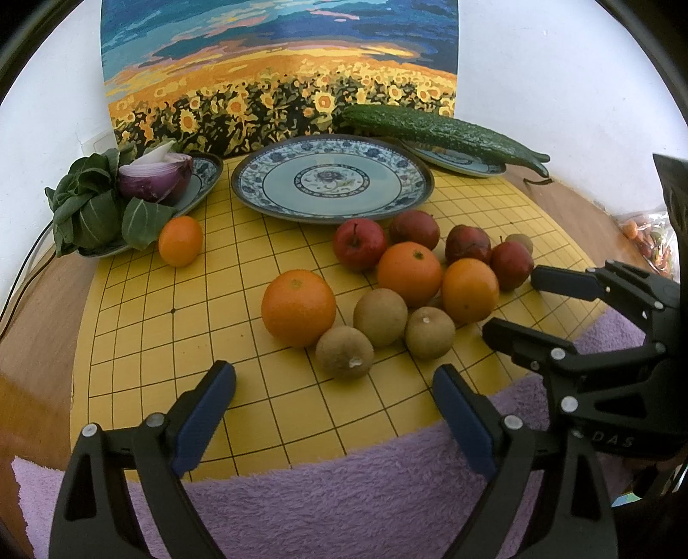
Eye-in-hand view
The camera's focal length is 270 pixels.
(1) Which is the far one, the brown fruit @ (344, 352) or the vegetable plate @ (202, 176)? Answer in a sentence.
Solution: Depth comparison of the brown fruit @ (344, 352) and the vegetable plate @ (202, 176): the farther is the vegetable plate.
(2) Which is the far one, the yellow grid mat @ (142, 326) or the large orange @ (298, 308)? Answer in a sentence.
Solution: Depth comparison of the yellow grid mat @ (142, 326) and the large orange @ (298, 308): the farther is the yellow grid mat.
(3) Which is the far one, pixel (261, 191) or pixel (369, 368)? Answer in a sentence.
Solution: Depth comparison of pixel (261, 191) and pixel (369, 368): the farther is pixel (261, 191).
